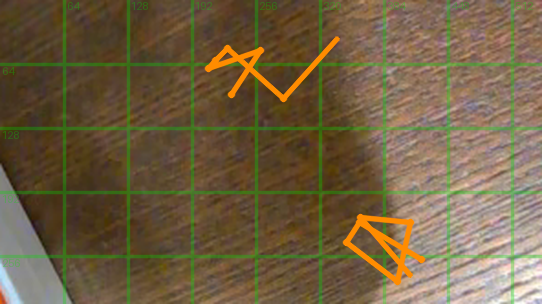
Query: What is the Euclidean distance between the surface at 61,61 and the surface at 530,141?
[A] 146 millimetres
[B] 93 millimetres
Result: B
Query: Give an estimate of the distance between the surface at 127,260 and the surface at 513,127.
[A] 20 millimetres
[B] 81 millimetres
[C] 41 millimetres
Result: B
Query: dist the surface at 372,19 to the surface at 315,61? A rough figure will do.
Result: 13 millimetres
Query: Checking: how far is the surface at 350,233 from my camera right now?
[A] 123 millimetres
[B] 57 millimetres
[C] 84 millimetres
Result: A
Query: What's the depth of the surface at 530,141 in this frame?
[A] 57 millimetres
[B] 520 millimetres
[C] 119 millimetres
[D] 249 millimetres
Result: C
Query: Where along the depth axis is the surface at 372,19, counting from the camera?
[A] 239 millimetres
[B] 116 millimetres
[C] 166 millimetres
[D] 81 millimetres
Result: B
